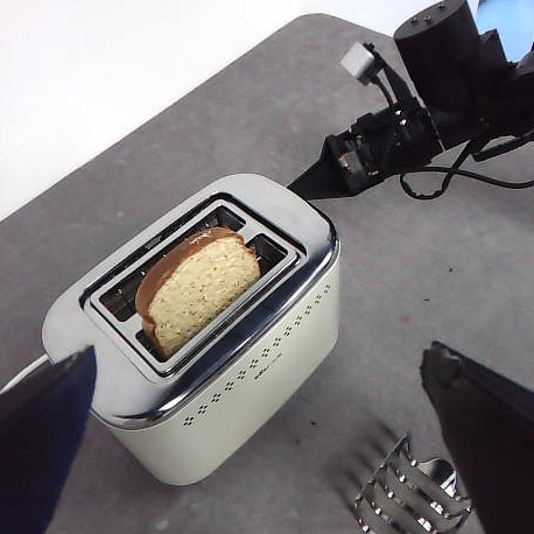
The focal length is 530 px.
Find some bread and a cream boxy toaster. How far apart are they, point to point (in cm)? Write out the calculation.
Bread: at (211, 268), depth ≈ 41.4 cm
Cream boxy toaster: at (182, 410), depth ≈ 38.9 cm
Difference across the image ≈ 10.5 cm
Depth difference = 41.4 − 38.9 = 2.5 cm
Total distance = √(difference across the image² + depth difference²) = √(10.5² + 2.5²) = 10.8 cm
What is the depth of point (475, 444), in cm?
10.7
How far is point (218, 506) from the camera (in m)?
0.501
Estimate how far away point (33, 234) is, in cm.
74.3
